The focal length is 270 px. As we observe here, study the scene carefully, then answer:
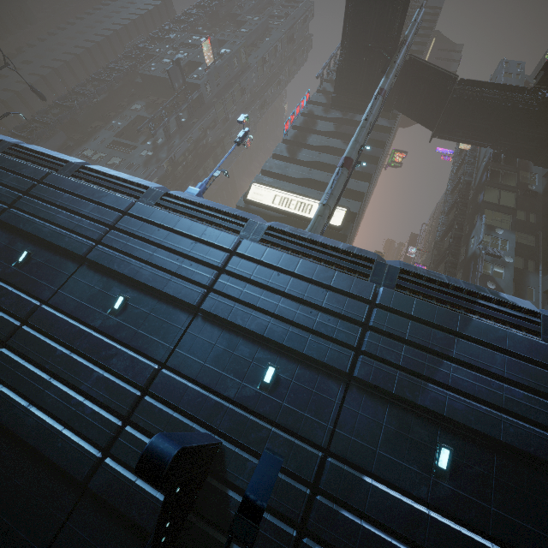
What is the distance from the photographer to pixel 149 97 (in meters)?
46.3

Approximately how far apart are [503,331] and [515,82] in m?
45.0

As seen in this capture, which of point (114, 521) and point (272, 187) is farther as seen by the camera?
point (272, 187)

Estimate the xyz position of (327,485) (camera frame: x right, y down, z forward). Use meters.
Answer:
(1.46, 5.80, 7.50)

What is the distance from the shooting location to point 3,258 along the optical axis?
12508 mm

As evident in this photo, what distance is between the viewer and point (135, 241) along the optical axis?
481 inches

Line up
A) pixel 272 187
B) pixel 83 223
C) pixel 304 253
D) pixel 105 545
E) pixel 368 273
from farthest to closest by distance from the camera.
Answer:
pixel 272 187 > pixel 83 223 > pixel 304 253 > pixel 368 273 > pixel 105 545

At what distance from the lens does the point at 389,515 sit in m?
7.11

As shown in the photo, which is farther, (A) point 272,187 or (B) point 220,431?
(A) point 272,187

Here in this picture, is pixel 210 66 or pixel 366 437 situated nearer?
pixel 366 437

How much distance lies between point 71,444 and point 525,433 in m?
13.4

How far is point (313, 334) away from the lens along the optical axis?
9.84m

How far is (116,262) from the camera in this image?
11727mm

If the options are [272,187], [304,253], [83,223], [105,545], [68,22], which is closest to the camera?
[105,545]

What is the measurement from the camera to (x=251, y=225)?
42.1ft

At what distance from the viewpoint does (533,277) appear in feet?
77.9

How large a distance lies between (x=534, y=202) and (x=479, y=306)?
26.8 metres

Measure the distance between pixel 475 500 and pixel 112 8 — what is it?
10580cm

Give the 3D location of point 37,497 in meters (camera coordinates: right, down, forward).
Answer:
(-6.87, 6.50, 7.95)

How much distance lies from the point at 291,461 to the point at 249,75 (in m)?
59.0

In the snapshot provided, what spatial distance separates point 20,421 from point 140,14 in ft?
299

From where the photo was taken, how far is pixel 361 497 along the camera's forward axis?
733 centimetres

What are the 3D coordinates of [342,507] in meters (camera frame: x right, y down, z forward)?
(1.84, 6.32, 7.42)
